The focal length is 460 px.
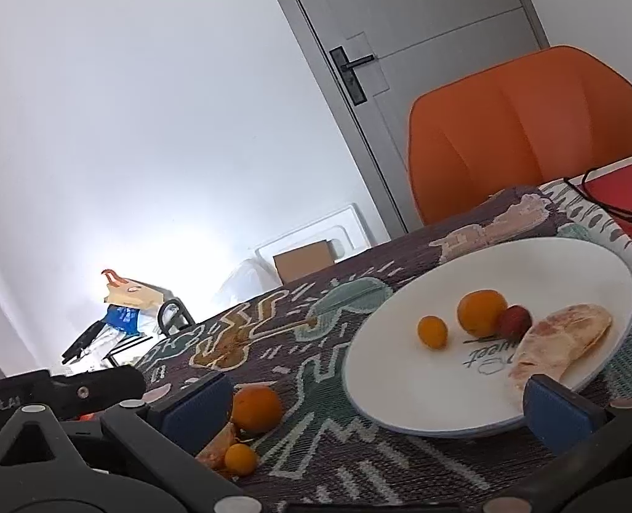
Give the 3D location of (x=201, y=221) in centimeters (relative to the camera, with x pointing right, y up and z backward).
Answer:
(-49.9, 15.3, -195.4)

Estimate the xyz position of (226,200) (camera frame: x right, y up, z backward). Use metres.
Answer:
(-0.381, 0.233, -1.907)

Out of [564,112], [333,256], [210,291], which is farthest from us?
[210,291]

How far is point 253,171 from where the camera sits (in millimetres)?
1843

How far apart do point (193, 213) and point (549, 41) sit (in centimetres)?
161.7

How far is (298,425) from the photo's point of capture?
13.47 inches

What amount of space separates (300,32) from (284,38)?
0.220ft

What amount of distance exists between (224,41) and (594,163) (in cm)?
146.8

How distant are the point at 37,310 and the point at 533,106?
8.535 feet

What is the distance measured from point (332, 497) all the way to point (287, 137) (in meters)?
1.642

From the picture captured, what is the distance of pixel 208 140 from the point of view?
1.821 m

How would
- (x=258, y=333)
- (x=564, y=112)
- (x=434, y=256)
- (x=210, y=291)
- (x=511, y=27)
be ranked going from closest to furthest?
(x=434, y=256)
(x=258, y=333)
(x=564, y=112)
(x=511, y=27)
(x=210, y=291)

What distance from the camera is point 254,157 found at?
1820mm

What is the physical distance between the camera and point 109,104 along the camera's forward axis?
1818 mm

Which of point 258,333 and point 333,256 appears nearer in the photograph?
point 258,333

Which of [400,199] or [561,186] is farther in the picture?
[400,199]

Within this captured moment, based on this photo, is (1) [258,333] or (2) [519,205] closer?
(2) [519,205]

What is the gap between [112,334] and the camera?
2.026 meters

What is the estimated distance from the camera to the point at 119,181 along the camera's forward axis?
1.940 m

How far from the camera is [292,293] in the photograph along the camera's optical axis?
0.610 m

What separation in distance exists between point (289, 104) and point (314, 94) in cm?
10.4

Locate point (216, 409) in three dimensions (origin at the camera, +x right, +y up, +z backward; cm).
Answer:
(-2.9, -4.2, -12.2)

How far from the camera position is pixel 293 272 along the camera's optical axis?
189.8 centimetres
